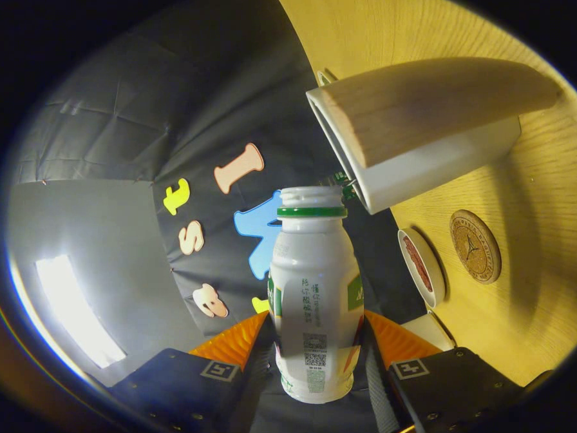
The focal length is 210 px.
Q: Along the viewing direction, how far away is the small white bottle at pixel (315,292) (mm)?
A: 92mm
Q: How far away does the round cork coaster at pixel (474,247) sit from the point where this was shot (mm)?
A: 154mm
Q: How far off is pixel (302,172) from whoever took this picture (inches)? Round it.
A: 32in
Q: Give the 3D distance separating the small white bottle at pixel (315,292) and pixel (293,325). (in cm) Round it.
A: 3cm
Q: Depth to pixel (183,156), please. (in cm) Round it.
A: 103cm
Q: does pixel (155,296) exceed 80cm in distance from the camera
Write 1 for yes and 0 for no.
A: 1
